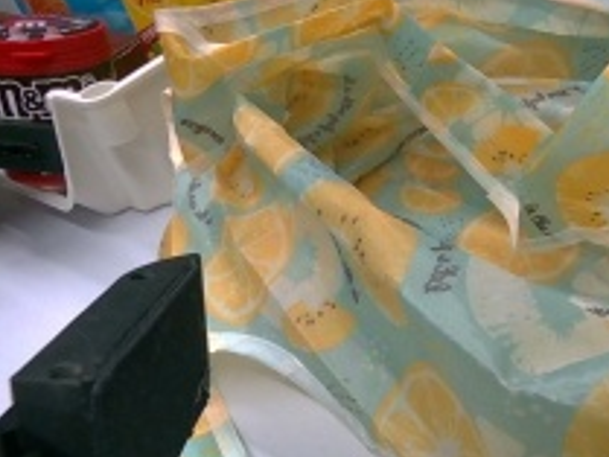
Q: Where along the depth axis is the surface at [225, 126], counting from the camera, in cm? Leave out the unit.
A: 25.7
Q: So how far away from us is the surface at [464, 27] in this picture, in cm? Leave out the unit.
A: 26.0
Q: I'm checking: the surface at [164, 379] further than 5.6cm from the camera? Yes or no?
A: Yes
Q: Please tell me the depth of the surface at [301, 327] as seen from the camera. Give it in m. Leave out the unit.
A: 0.204
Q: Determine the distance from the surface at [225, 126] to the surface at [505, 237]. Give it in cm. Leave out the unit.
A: 12.6
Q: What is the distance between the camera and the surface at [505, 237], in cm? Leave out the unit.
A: 26.6
